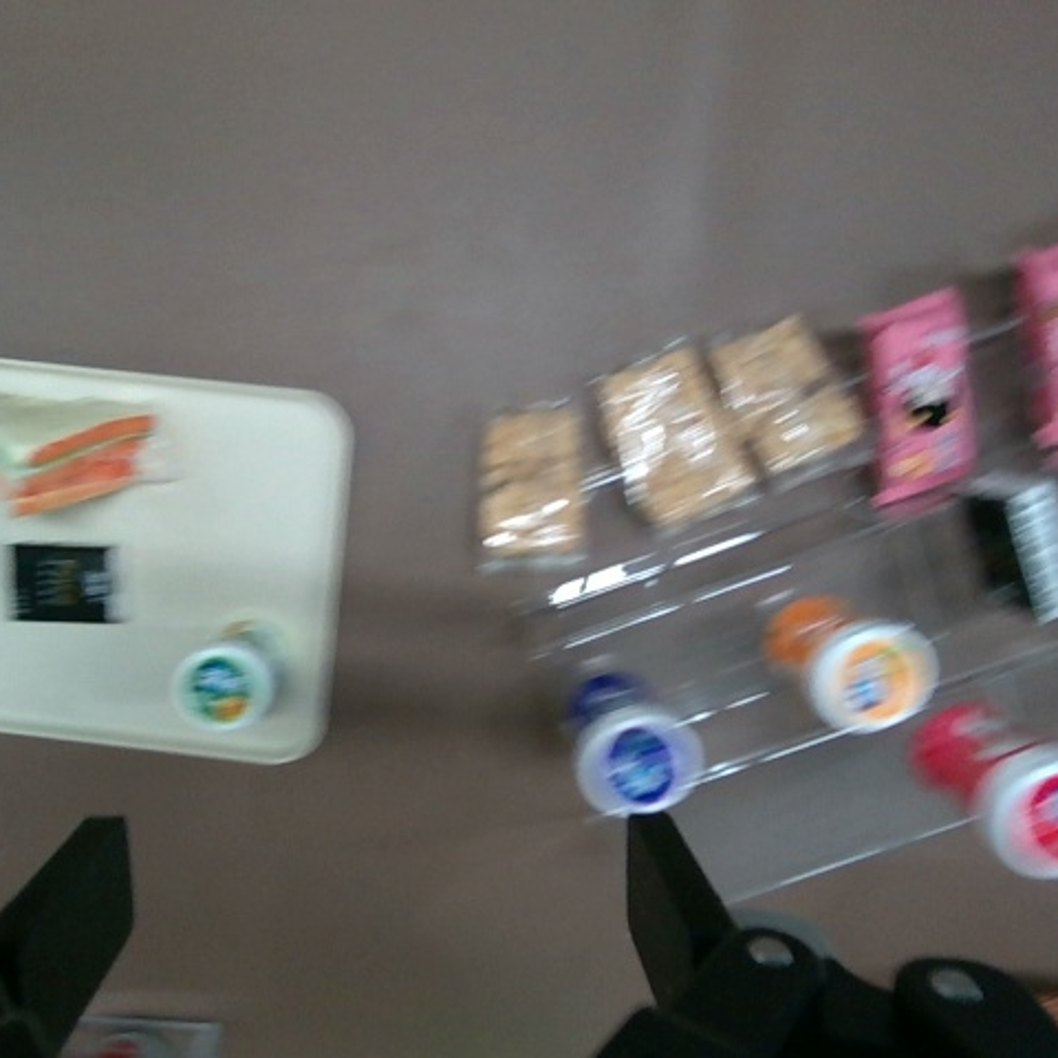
The packet at 918,342 lies at roughly 0.514m from the camera.
The longest visible dimension of the packet at 918,342 is 0.116m.
